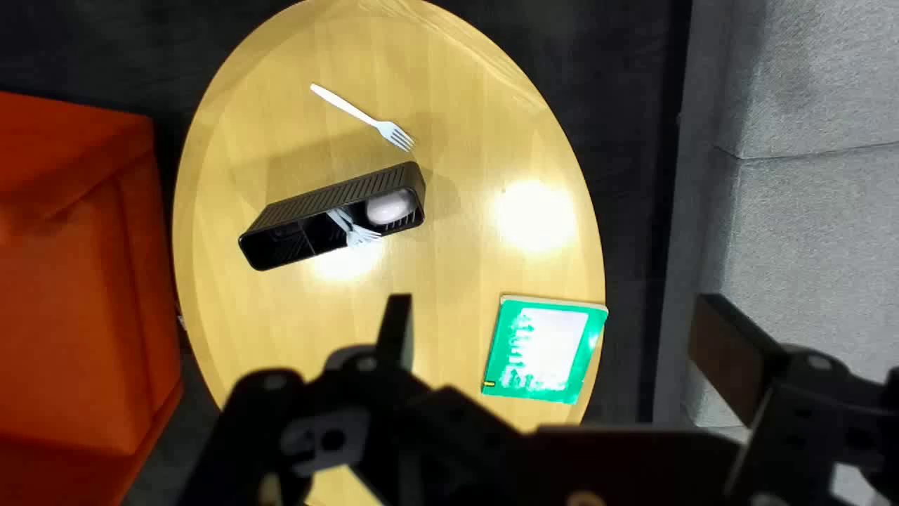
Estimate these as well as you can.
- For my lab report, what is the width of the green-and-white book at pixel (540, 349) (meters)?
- about 0.197m
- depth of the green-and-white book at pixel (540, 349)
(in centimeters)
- about 97.9cm
